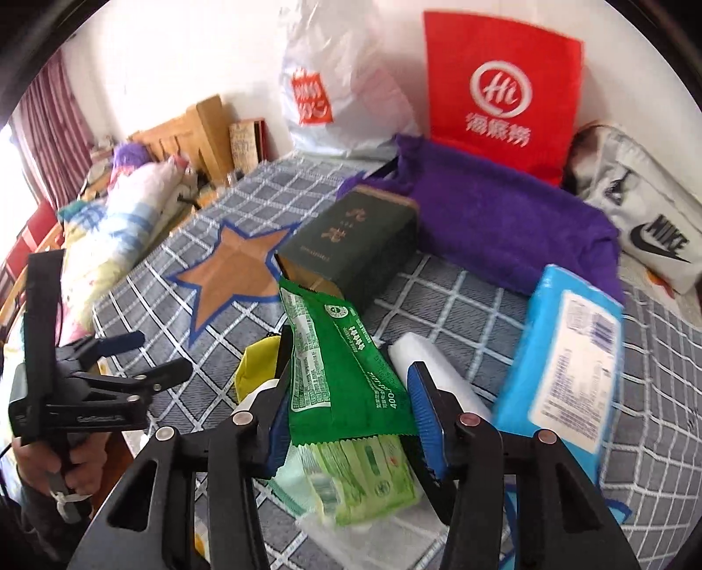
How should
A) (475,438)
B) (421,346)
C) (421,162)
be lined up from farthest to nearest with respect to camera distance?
(421,162) > (421,346) > (475,438)

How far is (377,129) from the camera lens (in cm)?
36.2

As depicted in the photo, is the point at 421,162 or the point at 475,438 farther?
the point at 421,162

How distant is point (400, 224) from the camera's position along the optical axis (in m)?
0.23

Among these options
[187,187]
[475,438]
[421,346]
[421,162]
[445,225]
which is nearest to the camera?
[475,438]

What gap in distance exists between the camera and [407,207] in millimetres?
237

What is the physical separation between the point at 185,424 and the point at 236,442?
193 mm

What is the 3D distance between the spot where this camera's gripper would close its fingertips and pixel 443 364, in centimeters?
6.3

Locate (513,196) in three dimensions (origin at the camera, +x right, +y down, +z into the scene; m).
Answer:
(0.227, -0.148, 0.324)

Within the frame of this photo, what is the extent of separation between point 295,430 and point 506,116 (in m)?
0.42

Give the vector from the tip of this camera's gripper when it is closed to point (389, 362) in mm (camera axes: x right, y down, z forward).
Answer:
(20, 4, 39)

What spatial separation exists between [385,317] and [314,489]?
156 mm

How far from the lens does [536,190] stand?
1.011 ft

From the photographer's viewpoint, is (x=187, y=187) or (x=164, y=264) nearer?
(x=164, y=264)

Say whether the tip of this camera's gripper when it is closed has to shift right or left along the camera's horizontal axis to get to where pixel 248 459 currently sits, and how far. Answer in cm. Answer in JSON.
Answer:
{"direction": "left", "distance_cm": 3.0}

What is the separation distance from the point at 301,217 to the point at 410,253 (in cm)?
15.8

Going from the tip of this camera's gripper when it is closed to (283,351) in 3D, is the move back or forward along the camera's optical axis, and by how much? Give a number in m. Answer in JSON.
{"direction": "forward", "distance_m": 0.069}

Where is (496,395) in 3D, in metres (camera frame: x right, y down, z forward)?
(0.112, 0.077, 0.186)

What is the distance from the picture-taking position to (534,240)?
27.2 centimetres

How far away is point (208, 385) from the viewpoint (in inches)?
8.38

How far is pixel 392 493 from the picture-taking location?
11.4cm

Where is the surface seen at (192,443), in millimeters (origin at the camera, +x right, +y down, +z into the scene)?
(-49, 43, 61)

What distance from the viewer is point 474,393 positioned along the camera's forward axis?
0.15m

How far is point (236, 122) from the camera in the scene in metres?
0.71

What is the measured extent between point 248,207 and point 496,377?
391 mm

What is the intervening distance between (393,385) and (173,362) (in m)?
0.15

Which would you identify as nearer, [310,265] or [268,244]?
[310,265]
